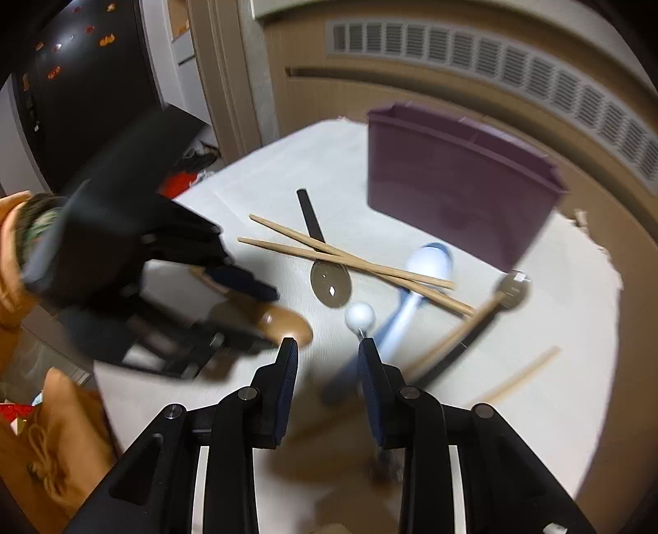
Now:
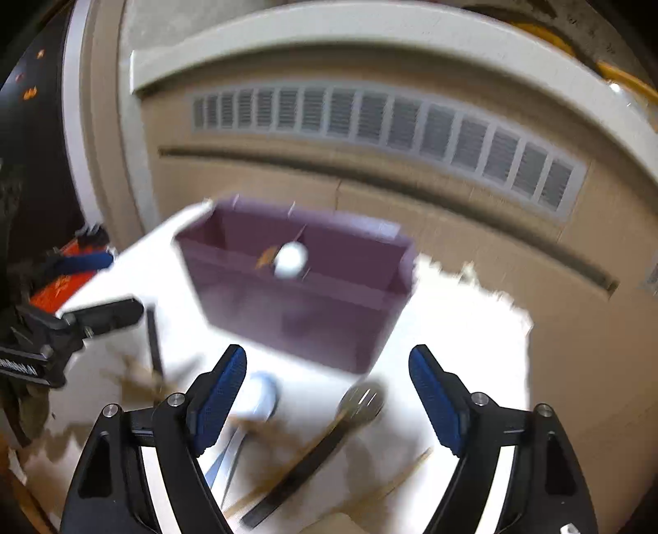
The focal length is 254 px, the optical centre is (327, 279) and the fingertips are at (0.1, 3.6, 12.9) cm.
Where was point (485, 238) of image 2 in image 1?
[595, 192]
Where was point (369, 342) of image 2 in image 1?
[520, 243]
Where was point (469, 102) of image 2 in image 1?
[589, 74]
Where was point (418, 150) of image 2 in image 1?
[550, 101]
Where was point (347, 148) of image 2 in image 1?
[493, 87]
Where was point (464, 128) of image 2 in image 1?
[586, 93]
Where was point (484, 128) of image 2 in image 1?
[600, 98]
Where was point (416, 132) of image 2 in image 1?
[550, 86]
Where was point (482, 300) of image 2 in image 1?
[589, 248]
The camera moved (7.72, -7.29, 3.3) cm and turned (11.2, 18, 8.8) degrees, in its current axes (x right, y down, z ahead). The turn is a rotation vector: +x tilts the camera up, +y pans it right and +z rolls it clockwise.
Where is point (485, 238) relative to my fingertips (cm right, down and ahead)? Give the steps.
Same point in image 1: (595, 192)
Lens distortion: too large to triangulate
Depth by eye ≈ 26.4 cm
Right of the camera ≈ 19.3 cm
Down from the camera ≈ -5.1 cm
From the fingertips = (right, down, depth) − fingertips = (19.3, -5.1, 26.4) − (0.1, 3.6, 12.9) = (19.2, -8.7, 13.5) cm
Between the fingers? no
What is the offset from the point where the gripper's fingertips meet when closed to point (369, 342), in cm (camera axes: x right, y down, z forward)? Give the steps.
Same point in image 1: (520, 243)
Lens distortion: too large to triangulate
Depth by eye ≈ 17.7 cm
Right of the camera = (x − centre x) × depth ÷ focal length = (369 − 327) × 17.7 ÷ 254 = 2.9 cm
Down from the camera = (y − centre y) × depth ÷ focal length = (342 − 279) × 17.7 ÷ 254 = 4.4 cm
From the fingertips = (right, down, depth) − fingertips = (2.9, 4.4, 17.7) − (0.1, 3.6, 12.9) = (2.8, 0.8, 4.8) cm
Between the fingers? no
